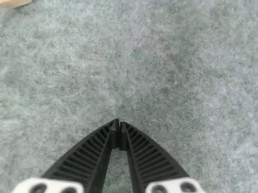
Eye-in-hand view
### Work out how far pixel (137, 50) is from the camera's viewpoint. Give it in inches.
5.5 in

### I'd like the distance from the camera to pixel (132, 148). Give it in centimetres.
9.9 cm

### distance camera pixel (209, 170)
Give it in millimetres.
132 mm

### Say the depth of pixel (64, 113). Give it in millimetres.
131 mm

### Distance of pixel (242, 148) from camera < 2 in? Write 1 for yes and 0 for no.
0

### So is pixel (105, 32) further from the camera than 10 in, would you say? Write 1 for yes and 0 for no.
0

